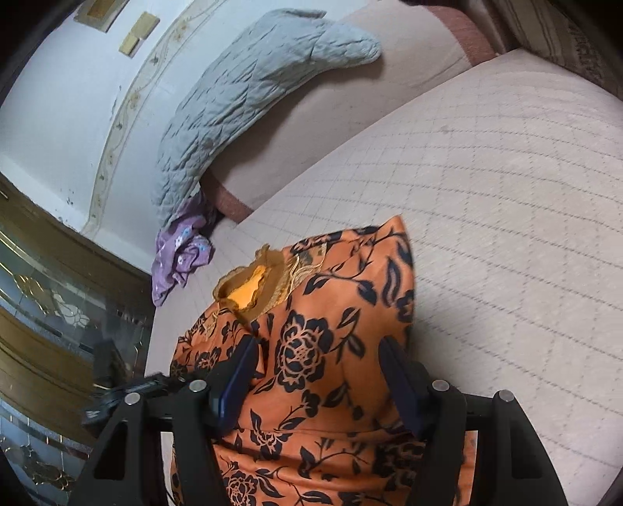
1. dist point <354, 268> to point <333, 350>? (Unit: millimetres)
approx 77 millimetres
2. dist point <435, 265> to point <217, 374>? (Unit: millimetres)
approx 182 millimetres
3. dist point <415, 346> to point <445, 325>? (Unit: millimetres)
approx 29 millimetres
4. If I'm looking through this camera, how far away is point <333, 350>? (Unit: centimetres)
Around 19.2 centimetres.
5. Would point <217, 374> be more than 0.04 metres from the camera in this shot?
Yes
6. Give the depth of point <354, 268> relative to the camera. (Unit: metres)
It's 0.217 metres away.
